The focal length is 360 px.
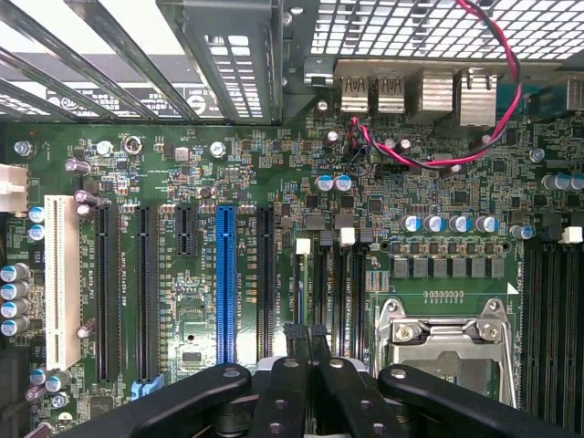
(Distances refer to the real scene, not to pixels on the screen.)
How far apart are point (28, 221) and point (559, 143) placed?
287 mm

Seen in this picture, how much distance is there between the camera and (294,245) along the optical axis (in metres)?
0.190

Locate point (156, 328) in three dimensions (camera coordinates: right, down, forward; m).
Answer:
(-0.071, 0.055, 0.188)

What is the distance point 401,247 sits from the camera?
19.2cm

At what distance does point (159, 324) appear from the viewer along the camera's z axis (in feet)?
0.622

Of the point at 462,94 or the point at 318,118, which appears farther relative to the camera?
the point at 318,118

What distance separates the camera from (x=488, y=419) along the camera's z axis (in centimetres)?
7.9

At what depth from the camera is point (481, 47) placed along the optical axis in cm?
14.4

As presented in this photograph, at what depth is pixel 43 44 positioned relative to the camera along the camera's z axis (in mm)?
101

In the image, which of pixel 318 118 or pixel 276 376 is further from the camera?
pixel 318 118

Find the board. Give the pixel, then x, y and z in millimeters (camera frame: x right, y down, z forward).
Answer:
(182, 182), at (-57, -21, 188)

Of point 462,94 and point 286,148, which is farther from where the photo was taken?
point 286,148

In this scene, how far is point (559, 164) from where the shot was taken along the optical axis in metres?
0.194

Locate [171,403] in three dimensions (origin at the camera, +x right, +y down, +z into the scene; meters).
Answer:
(-0.028, 0.042, 0.083)

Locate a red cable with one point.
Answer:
[516, 97]

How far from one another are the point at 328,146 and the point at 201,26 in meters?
0.110

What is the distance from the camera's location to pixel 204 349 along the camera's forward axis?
0.625 ft

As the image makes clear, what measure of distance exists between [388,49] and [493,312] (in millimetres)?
147

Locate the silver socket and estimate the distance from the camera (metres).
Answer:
[446,338], 0.187 metres

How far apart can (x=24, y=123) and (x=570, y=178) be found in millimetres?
288
